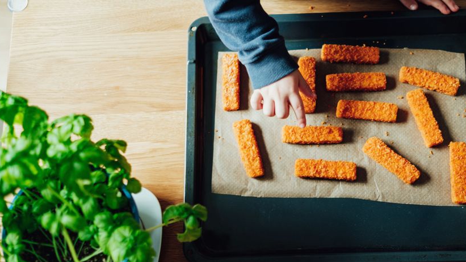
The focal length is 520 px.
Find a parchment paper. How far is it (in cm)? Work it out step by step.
Pixel: (352, 136)
Edge pixels: (214, 159), (465, 117)
Size in pixels = sqrt((465 - 214)^2 + (159 - 117)^2) = 254 px
Real size: about 37.4 cm
Distance = focal length * real size / size in pixels = 520 * 37.4 / 254 = 76.6 cm
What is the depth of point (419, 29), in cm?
79.3
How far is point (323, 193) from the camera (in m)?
0.743
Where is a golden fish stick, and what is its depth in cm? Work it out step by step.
Pixel: (460, 173)
Edge pixels: (458, 142), (462, 203)
Size in pixels = sqrt((462 - 458)^2 + (203 - 142)^2) = 61 px
Real size: about 8.7 cm
Distance = focal length * real size / size in pixels = 520 * 8.7 / 61 = 74.2 cm
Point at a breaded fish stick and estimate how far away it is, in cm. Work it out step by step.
Pixel: (366, 110)
Edge pixels: (336, 108), (397, 113)
Size in pixels = sqrt((397 - 336)^2 + (113 - 108)^2) = 61 px
Real size: about 9.0 cm
Distance = focal length * real size / size in pixels = 520 * 9.0 / 61 = 76.7 cm
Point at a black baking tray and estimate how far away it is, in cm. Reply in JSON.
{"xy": [353, 216], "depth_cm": 73.4}
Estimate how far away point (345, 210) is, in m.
0.737
